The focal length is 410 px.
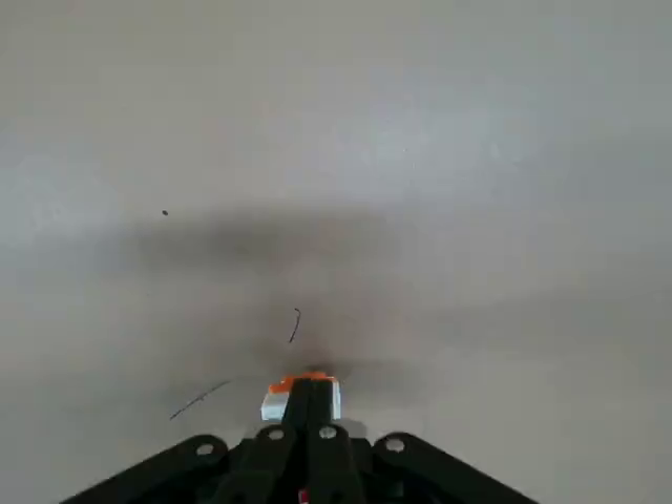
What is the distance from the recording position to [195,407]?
24.6 centimetres

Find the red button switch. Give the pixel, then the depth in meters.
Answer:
(275, 405), 0.195 meters

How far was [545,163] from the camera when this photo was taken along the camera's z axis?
224 millimetres

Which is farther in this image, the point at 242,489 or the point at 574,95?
the point at 574,95

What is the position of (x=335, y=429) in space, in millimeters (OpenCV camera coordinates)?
(-1, 47, 108)

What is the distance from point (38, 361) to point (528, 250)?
0.297 m

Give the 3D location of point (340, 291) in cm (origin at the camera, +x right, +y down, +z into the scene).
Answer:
(0.2, 2.2, 23.5)

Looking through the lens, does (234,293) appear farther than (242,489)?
Yes

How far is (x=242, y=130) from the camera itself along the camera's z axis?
0.731 ft

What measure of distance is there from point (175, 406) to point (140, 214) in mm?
117

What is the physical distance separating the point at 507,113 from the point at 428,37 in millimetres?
59

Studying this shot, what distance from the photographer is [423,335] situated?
238mm

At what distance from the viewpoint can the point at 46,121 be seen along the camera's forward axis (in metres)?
0.223

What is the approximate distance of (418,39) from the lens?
0.706ft

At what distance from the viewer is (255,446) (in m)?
0.103

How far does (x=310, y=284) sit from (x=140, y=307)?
101 mm

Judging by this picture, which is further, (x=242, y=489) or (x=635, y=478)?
(x=635, y=478)

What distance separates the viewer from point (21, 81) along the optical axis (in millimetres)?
220
